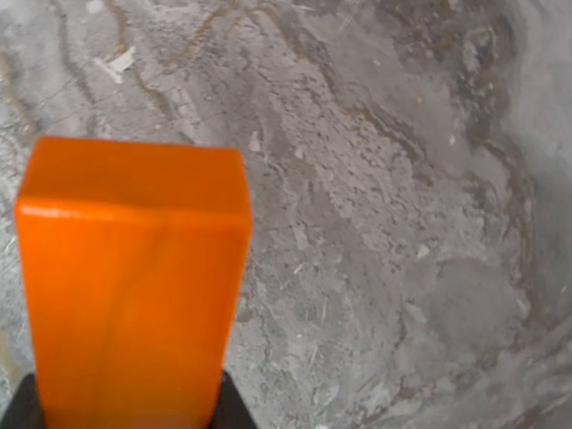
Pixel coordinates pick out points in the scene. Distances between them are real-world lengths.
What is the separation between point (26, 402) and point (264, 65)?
0.449 ft

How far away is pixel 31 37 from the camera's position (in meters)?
0.139

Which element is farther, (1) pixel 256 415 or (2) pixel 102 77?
(1) pixel 256 415

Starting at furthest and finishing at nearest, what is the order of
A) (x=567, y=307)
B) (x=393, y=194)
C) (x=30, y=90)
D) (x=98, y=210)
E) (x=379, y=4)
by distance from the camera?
(x=567, y=307) → (x=393, y=194) → (x=379, y=4) → (x=30, y=90) → (x=98, y=210)

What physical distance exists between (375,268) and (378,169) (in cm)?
4.2

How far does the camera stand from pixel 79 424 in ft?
0.274

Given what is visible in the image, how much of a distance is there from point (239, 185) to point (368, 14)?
15.3cm

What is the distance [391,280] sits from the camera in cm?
24.7

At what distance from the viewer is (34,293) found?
64mm

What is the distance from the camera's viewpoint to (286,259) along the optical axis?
0.712 ft

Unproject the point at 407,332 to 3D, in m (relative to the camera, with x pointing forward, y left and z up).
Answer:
(0.262, -0.049, -0.047)

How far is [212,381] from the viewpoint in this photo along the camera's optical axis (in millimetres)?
82

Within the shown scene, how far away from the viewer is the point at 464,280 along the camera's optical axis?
0.880ft

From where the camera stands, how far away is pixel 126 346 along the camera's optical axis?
0.073 m

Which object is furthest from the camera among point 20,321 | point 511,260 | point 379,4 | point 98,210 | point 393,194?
point 511,260

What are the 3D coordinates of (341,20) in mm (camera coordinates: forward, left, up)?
(194, -20, 69)

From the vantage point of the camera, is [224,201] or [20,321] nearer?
[224,201]

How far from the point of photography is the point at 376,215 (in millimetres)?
232

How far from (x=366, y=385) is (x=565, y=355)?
116 mm

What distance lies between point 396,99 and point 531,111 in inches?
2.76

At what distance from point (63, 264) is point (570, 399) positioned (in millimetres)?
326

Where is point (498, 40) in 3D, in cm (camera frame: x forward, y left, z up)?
(23.3, -8.4, 6.9)

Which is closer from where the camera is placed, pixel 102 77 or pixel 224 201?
pixel 224 201
